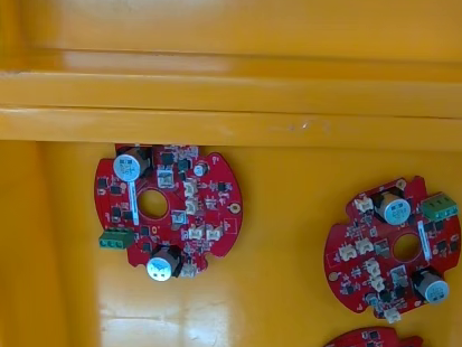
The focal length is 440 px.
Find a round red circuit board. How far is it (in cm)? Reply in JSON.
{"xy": [201, 205], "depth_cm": 25.6}
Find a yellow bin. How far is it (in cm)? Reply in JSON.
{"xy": [399, 6], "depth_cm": 23.6}
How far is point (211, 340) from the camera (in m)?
0.30
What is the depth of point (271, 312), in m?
0.30
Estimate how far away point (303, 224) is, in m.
0.28
